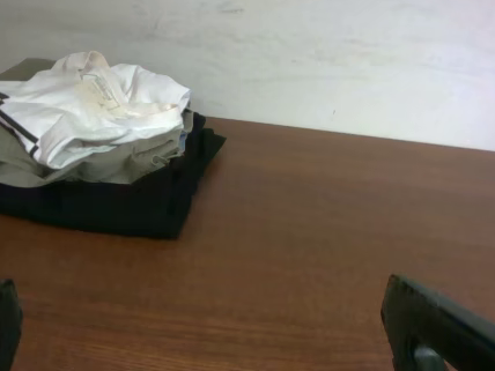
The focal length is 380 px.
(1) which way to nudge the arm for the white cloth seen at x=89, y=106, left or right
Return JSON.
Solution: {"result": "left"}
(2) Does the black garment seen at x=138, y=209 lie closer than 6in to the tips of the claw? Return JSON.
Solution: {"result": false}
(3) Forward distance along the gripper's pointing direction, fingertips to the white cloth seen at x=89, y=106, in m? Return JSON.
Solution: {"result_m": 0.350}
